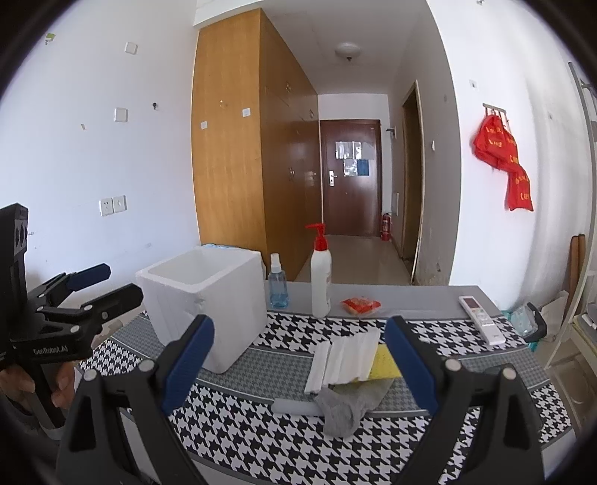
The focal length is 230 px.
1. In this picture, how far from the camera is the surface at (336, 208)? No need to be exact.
about 387 centimeters
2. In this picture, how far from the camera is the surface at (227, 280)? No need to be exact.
about 33 centimeters
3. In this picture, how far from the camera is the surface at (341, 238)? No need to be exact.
about 378 centimeters
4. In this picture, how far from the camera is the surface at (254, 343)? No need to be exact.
about 41 centimeters
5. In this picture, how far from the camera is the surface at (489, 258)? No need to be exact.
about 112 centimeters
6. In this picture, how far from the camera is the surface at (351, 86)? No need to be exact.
about 285 centimeters
